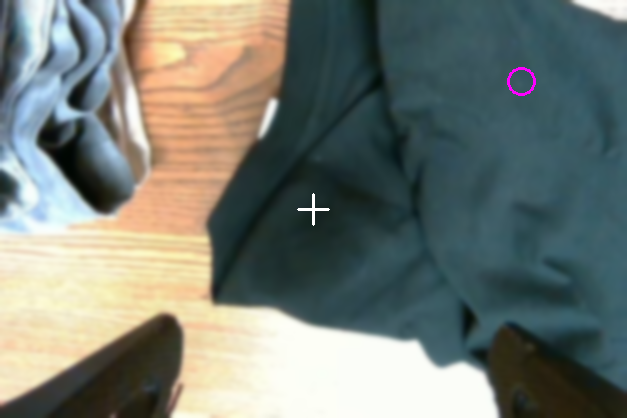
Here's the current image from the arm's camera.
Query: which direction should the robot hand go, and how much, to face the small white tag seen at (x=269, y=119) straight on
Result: Left 4.0 centimetres and up 0.4 centimetres.
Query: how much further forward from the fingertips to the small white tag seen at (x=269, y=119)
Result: 16.5 centimetres.
